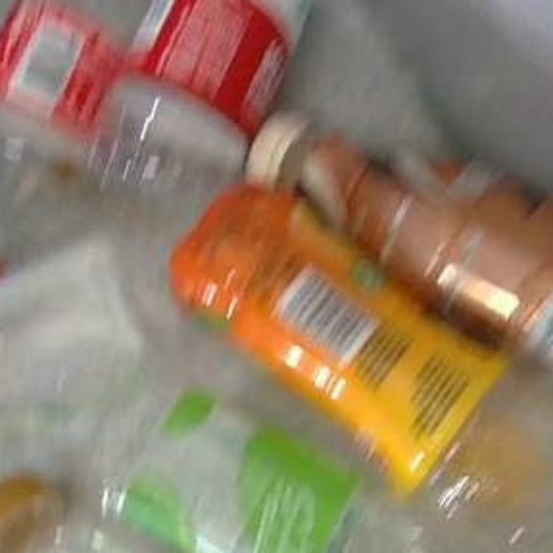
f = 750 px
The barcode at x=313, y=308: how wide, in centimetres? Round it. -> 2 cm
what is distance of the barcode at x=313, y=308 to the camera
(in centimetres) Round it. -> 26 cm
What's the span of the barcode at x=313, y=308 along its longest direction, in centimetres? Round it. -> 3 cm
